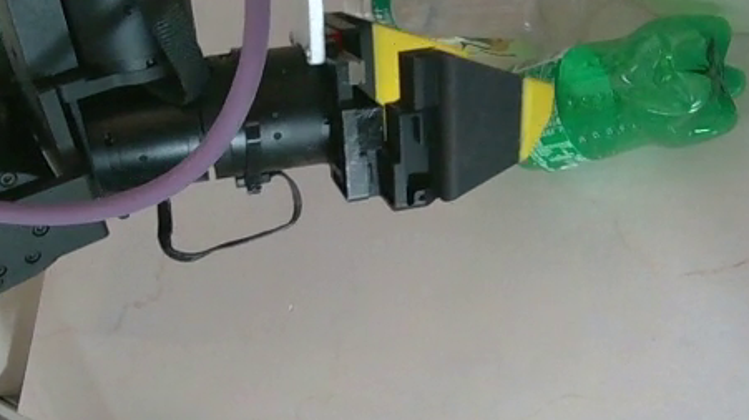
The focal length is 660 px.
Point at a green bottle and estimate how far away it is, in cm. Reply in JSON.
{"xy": [661, 85], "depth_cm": 29.2}
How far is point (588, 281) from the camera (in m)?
0.358
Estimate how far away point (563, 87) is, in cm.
32.2
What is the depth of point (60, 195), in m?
0.236
